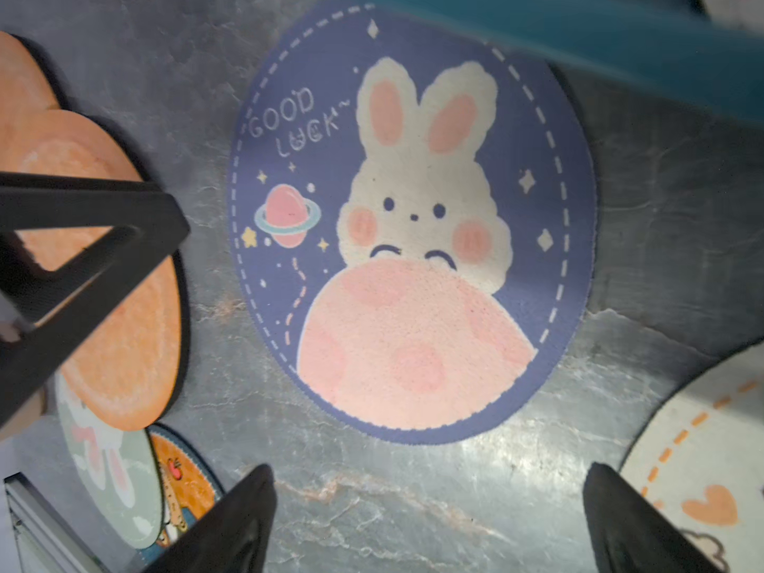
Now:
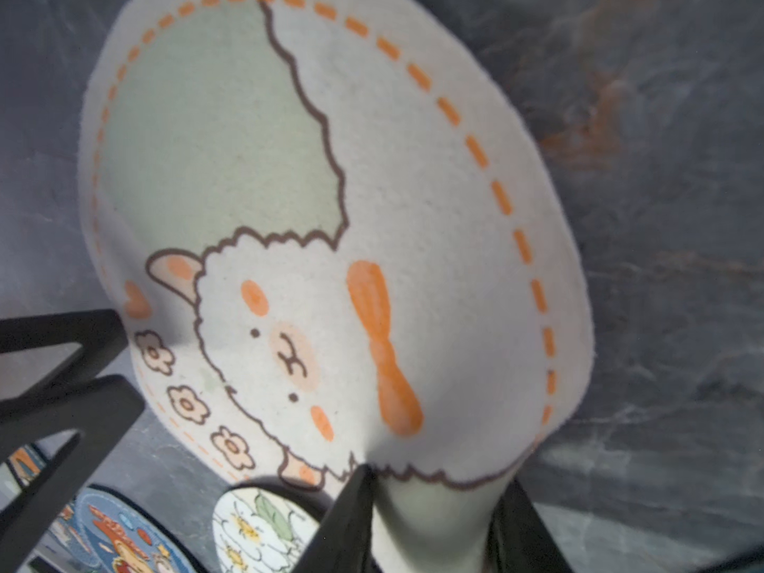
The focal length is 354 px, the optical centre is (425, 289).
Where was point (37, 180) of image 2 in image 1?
[617, 332]
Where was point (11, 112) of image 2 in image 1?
[648, 268]
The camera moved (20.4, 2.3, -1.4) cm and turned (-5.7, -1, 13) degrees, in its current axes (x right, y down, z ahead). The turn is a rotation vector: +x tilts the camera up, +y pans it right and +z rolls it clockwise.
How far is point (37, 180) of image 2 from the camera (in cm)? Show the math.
Match in image 1: (617, 332)
Lens distortion: small, but non-square pixels can throw off triangulation
Estimated depth ≈ 12.7 cm
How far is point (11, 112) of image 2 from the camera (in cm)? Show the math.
Match in image 1: (648, 268)
Lens distortion: small, but non-square pixels can throw off triangulation
Estimated depth ≈ 11.8 cm
